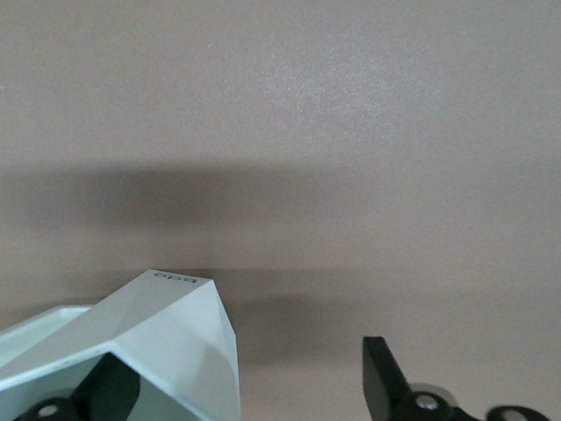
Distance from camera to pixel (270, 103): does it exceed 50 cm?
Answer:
No.
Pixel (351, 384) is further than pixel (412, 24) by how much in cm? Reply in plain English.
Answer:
It's 3.0 cm deeper.
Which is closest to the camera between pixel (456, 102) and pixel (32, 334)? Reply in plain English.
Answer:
The closer one is pixel (32, 334).
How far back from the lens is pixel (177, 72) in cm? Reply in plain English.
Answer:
Roughly 19.5 cm.
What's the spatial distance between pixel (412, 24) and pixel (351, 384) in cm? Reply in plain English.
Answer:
They're about 18.4 cm apart.
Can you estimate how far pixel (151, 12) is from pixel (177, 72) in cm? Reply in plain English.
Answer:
Somewhere around 2.9 cm.
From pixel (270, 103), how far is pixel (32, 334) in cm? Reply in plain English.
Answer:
It's about 14.3 cm.
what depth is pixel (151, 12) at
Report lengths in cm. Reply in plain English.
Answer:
Somewhere near 19.1 cm.
